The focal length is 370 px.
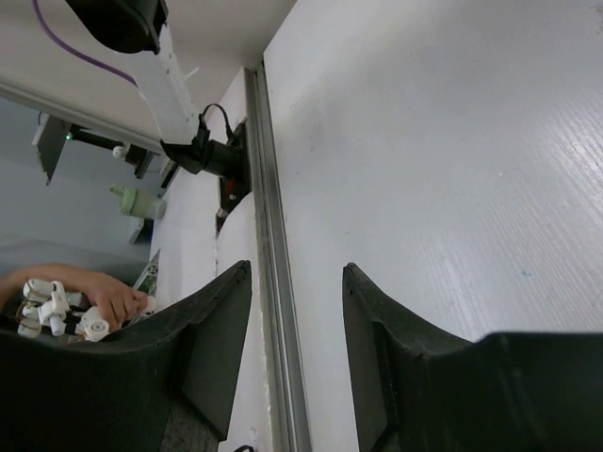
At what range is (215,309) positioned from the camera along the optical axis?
96 mm

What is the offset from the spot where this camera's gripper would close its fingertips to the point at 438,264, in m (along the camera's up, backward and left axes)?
(-0.015, -0.159, -0.113)

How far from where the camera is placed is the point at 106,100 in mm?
869

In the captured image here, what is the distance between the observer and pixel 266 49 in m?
0.804

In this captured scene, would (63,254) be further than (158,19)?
Yes

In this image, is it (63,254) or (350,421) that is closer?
(350,421)

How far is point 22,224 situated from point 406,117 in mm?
2568

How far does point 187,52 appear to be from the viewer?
833mm

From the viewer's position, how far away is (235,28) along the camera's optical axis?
0.801 m

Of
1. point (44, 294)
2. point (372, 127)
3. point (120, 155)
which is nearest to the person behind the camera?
point (372, 127)

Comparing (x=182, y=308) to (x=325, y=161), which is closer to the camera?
(x=182, y=308)

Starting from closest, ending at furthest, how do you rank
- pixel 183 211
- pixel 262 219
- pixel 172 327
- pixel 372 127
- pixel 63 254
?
pixel 172 327
pixel 372 127
pixel 262 219
pixel 183 211
pixel 63 254

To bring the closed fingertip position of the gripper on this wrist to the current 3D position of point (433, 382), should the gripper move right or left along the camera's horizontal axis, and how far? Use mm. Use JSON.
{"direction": "right", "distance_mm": 22}

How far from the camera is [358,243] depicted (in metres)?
0.394

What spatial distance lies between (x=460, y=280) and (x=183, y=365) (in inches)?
10.19

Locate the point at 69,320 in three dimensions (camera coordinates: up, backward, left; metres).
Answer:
(-0.168, -0.632, 0.415)

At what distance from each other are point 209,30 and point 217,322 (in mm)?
855

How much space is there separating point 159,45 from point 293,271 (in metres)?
0.314

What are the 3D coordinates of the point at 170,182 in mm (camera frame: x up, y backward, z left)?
(133, -1188, 450)

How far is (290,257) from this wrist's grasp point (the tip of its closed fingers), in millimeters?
347

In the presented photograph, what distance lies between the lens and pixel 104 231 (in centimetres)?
243.9

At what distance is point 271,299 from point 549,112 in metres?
0.375

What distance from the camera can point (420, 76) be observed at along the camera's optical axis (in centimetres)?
38.5

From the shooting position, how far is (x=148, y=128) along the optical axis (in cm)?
94.2

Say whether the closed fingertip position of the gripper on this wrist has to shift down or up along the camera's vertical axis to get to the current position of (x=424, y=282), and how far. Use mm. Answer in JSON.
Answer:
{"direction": "down", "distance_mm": 32}

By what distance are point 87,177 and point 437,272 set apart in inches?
103.96

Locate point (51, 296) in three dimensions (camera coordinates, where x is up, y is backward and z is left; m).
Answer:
(-0.127, -0.637, 0.451)
